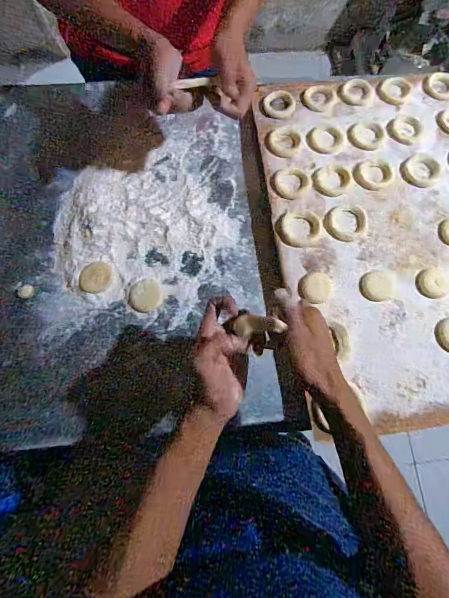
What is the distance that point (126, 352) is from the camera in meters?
0.583

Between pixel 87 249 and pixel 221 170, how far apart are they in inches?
10.68

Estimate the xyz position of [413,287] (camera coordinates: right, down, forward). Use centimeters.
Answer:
(29.3, -2.2, 56.3)

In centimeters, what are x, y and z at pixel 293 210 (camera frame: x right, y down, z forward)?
(11.5, -15.1, 58.6)

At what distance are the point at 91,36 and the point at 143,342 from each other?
611 mm

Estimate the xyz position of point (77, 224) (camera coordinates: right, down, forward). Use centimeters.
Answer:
(-24.2, -12.9, 60.7)

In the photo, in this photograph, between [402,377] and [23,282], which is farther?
[23,282]

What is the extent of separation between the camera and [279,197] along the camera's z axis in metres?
0.594

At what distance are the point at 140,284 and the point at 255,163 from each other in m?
0.302

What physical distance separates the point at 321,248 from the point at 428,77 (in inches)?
17.40

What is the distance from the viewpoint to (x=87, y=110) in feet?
2.262

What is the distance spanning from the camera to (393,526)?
386 mm

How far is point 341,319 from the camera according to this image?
1.826 feet

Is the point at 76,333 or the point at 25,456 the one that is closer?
the point at 25,456

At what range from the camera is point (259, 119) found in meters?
0.631

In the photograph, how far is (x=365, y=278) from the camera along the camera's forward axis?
565mm

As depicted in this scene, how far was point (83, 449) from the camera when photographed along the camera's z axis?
543 mm

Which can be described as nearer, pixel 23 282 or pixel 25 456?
pixel 25 456

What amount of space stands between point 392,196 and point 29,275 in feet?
2.018

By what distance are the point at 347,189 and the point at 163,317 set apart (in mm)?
370

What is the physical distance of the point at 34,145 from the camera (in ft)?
2.150
